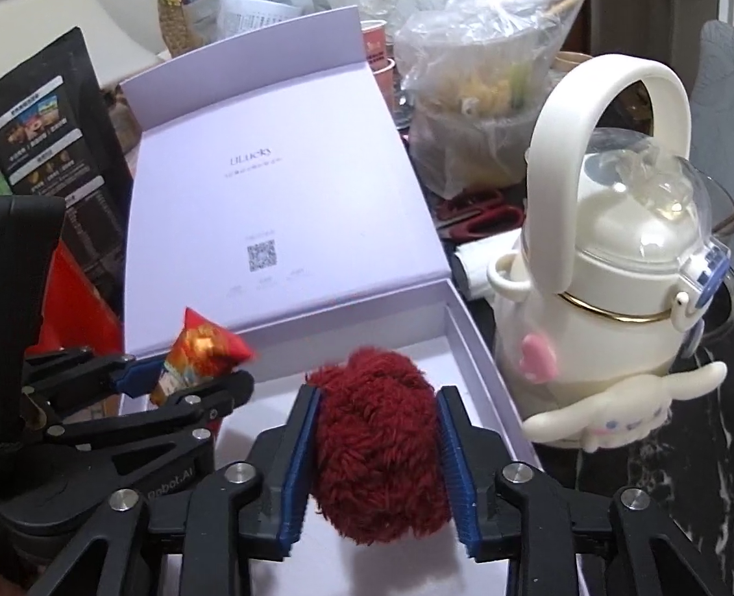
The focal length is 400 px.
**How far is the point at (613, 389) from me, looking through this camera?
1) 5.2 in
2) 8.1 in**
1)

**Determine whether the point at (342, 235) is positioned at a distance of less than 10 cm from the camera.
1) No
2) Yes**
1)

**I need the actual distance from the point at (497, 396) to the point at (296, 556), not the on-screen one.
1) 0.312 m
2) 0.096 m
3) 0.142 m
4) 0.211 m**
3)

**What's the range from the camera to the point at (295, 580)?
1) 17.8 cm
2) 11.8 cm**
1)

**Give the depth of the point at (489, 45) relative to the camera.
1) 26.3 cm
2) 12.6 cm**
1)

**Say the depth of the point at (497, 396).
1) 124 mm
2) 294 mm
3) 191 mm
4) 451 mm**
3)

